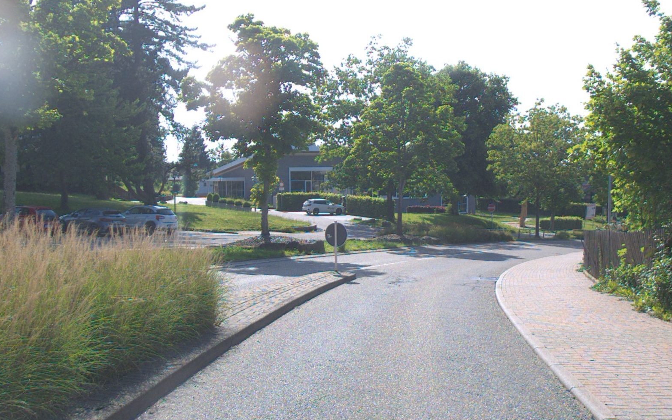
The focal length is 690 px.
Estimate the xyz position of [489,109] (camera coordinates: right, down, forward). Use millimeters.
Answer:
(16567, -10286, 74578)

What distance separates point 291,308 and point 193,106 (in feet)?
61.0

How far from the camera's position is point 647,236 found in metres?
12.1

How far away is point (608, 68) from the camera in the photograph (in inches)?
424

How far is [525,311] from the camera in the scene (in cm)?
1152

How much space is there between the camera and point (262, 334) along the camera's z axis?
8.81 meters

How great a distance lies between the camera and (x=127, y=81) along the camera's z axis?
50.0 meters

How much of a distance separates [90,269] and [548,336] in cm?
590

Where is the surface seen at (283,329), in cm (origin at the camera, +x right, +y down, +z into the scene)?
(-71, 154, 936)

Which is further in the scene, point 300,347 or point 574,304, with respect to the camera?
point 574,304

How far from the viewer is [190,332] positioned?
24.3ft

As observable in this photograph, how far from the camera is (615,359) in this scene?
7.48m

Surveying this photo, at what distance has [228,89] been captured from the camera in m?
30.3

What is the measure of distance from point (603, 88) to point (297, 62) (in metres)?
20.9

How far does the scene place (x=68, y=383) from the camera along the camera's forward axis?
448cm

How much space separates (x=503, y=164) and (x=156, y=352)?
53.6 metres

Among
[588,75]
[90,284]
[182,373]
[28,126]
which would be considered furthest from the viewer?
[28,126]

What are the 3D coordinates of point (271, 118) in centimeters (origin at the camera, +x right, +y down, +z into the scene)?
(-262, -353, 2814)

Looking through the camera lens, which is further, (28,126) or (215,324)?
(28,126)

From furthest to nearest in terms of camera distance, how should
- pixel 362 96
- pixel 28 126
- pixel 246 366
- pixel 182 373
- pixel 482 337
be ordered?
pixel 362 96, pixel 28 126, pixel 482 337, pixel 246 366, pixel 182 373

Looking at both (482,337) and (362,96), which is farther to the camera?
(362,96)

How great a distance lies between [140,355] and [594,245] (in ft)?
51.6

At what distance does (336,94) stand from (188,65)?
12.5 m
